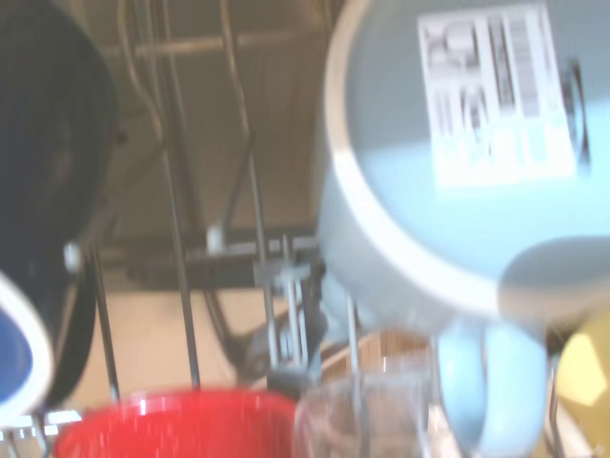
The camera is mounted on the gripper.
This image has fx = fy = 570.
How much distance separates the camera from the gray mug located at x=448, y=182? (Unit: centimetres) Don't use digits.

Eleven centimetres

Kindly provide the distance between the surface at x=483, y=90 and the surface at x=575, y=159. (Unit: centimetres) Don't use digits.

Two centimetres

For this image, determine the depth of the surface at x=590, y=15. (Unit: centimetres) Don't use digits.

Twelve centimetres

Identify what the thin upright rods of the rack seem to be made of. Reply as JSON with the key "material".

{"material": "metal"}

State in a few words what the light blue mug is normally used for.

Holding drinks

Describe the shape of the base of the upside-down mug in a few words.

Round, like a circle

Give me the depth of the surface at x=485, y=195. (Unit: centimetres) Don't use digits.

Eleven centimetres

